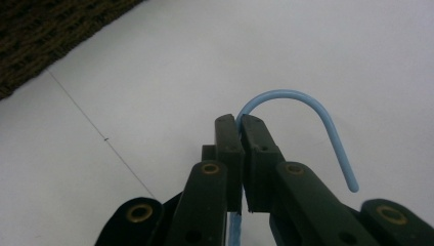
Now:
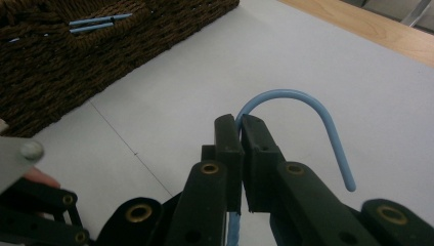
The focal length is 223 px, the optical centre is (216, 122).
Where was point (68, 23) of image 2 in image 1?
out of view
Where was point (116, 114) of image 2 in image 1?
[81, 87]
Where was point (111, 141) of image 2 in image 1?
[75, 123]
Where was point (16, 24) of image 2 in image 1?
out of view
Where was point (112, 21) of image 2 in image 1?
out of view
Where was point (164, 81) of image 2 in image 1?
[141, 43]
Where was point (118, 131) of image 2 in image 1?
[84, 110]
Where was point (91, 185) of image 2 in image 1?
[53, 178]
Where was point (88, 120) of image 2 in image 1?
[47, 95]
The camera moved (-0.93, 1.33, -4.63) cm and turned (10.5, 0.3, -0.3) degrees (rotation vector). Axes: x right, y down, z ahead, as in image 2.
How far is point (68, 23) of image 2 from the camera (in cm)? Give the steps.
Match in image 1: out of view, so can't triangulate
Estimated depth ≈ 18.4 cm
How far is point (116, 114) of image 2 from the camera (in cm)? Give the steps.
Match in image 1: (81, 87)
Lens distortion: small
Without the rotation = (81, 87) rotated by (-10.5, -0.3, 0.3) degrees = (81, 127)
Shift in x = 81 - 116 = -35 px
Pixels from centre = 81 - 216 = -135 px
Depth = (focal length * move right - pixels from centre * move ahead) / shift = (223 * (-0.93) - (-135) * (-4.63)) / (-35) = (-207.39 - 625.05) / (-35) = -832.44 / (-35) = 23.8 cm
